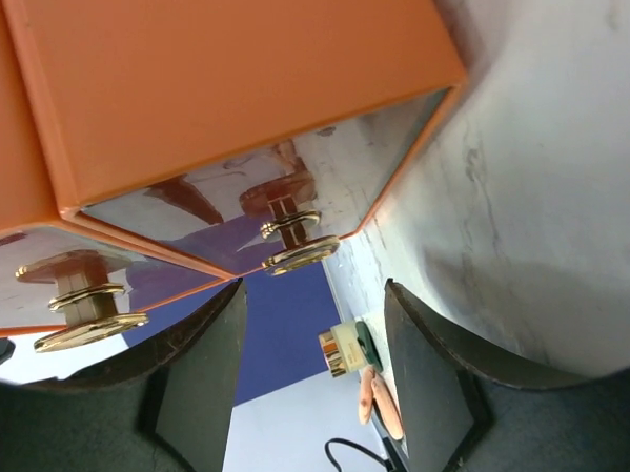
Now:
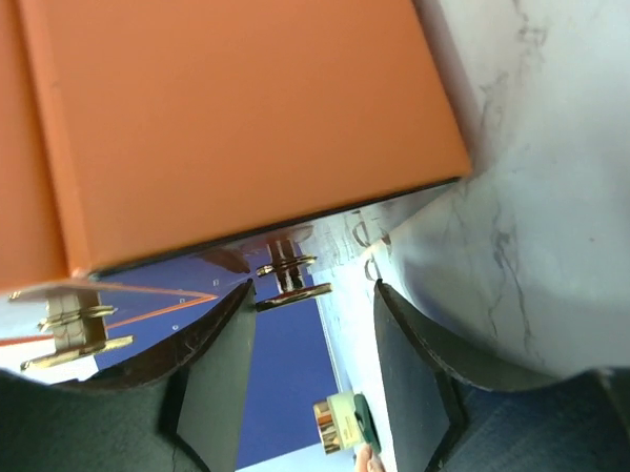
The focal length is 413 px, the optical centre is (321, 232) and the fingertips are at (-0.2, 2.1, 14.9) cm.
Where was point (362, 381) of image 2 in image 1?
[362, 309]
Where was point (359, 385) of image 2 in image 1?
[359, 313]
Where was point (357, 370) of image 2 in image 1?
[356, 300]
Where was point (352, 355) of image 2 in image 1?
[352, 287]
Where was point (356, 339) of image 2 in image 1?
[353, 271]
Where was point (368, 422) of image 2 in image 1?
[370, 345]
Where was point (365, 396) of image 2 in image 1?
[366, 323]
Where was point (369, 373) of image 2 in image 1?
[368, 301]
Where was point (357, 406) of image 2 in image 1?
[359, 332]
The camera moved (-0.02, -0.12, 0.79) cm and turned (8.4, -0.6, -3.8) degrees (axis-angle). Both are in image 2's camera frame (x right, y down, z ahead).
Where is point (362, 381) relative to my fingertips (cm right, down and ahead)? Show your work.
Match in image 1: (362, 309)
Lens distortion: small
Corrected for the turn = (362, 309) rotated by (-8.4, 0.6, 3.8) degrees = (361, 377)
Shift in y = 377 - 381 = -4 px, too small to triangulate
Estimated depth ≈ 35.2 cm
Right of the camera = (x - centre x) · depth / focal length = (362 - 321) · 35.2 / 413 = 3.5 cm
Down from the camera = (y - centre y) · depth / focal length = (381 - 232) · 35.2 / 413 = 12.7 cm
Offset = (right, down, depth) - fingertips = (3.5, 12.7, 35.2) - (-0.2, 2.1, 14.9) = (3.7, 10.6, 20.3) cm
Between the fingers? no
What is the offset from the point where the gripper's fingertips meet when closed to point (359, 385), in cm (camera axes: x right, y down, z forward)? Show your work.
Match in image 1: (359, 313)
Lens distortion: small
Corrected for the turn = (359, 313) rotated by (-8.4, 0.6, 3.8) degrees = (357, 381)
Shift in y = 381 - 385 = -4 px, too small to triangulate
Estimated depth ≈ 37.5 cm
Right of the camera = (x - centre x) · depth / focal length = (359 - 321) · 37.5 / 413 = 3.5 cm
Down from the camera = (y - centre y) · depth / focal length = (385 - 232) · 37.5 / 413 = 13.9 cm
Offset = (right, down, depth) - fingertips = (3.5, 13.9, 37.5) - (-0.2, 2.1, 14.9) = (3.7, 11.8, 22.6) cm
Between the fingers? no
